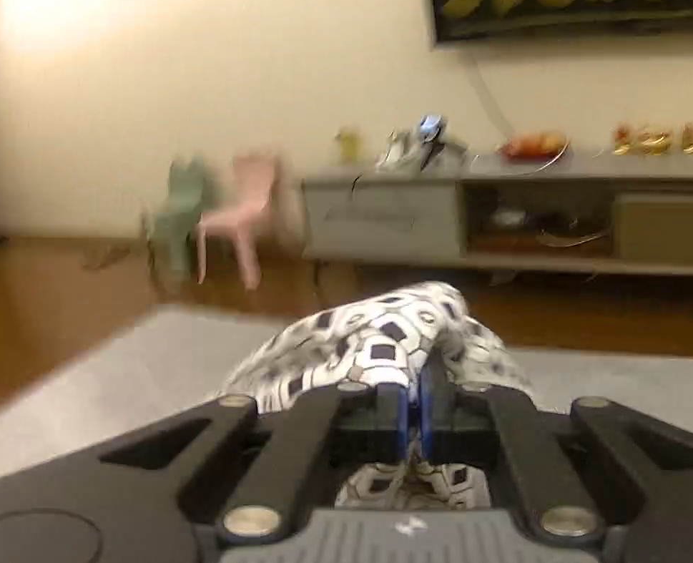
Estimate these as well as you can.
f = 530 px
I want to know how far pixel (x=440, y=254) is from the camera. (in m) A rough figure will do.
1.67
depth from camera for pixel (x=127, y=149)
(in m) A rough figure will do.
2.69
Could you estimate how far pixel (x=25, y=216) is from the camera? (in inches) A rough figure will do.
144
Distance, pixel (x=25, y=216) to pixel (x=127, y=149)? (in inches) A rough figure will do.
65
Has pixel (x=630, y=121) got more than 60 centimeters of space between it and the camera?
Yep.
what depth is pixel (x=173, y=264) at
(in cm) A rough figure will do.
236
